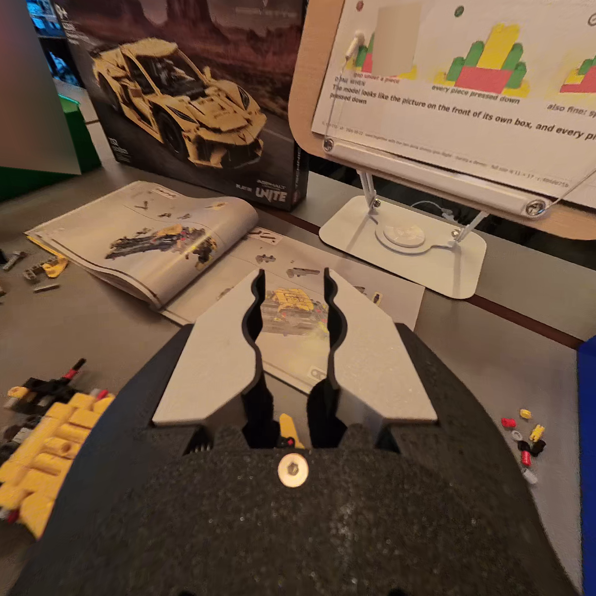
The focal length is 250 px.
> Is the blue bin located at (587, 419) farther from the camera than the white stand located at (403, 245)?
no
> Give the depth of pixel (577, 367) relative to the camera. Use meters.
Maybe 0.259m.
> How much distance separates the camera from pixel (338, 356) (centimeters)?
Depth: 7.9cm.
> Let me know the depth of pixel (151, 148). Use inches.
It's roughly 17.3in from the lens.
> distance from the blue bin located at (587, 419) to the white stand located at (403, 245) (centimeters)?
I get 25.2cm.
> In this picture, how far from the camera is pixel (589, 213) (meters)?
Pixel (589, 213) sits about 0.195m away.
